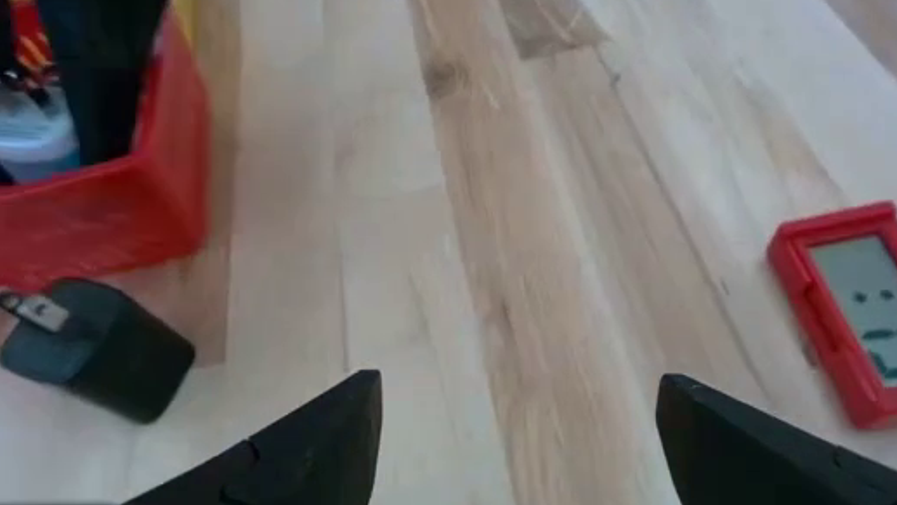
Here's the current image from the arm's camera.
If the black cube charger were pushed farther away from the gripper in the camera view, which side of the gripper would it end up on, right or left?
(A) left
(B) right
A
From the camera's own point of view, is the black cube charger toward its right or left?
(A) left
(B) right
A
